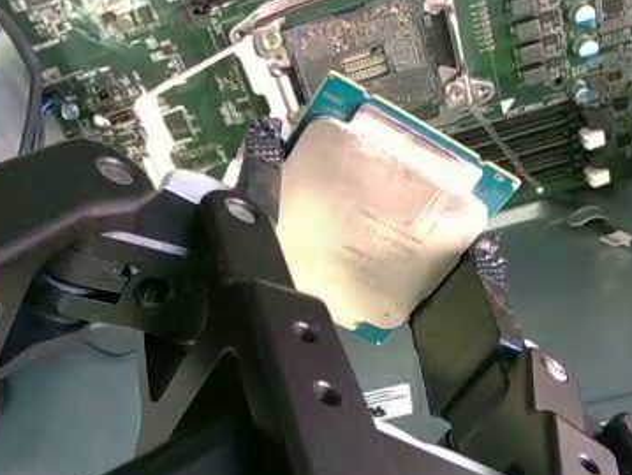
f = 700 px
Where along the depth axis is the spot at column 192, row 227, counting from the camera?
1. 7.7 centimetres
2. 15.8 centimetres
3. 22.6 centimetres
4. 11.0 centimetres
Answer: 4
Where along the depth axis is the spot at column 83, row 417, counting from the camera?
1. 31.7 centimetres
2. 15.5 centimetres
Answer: 1
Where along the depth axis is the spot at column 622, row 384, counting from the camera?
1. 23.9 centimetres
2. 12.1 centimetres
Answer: 1
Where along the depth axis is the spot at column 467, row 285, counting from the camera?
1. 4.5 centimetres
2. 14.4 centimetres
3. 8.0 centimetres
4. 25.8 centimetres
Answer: 2
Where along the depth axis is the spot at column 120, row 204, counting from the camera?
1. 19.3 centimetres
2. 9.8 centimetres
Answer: 2
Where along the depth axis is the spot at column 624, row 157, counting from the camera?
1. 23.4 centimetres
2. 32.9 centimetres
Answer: 2
